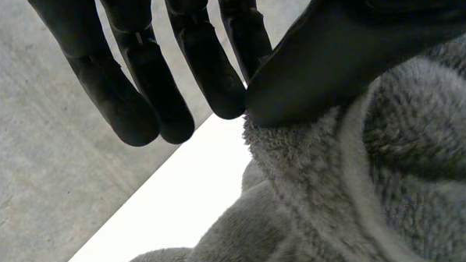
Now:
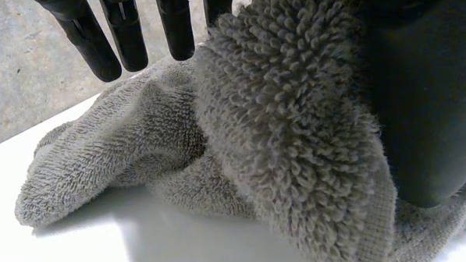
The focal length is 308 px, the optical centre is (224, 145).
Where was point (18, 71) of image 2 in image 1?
out of view
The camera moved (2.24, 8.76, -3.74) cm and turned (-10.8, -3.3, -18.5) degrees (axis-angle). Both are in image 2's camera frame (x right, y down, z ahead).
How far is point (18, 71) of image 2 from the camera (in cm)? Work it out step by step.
Same point in image 1: out of view, so can't triangulate
Estimated depth ≈ 55.7 cm
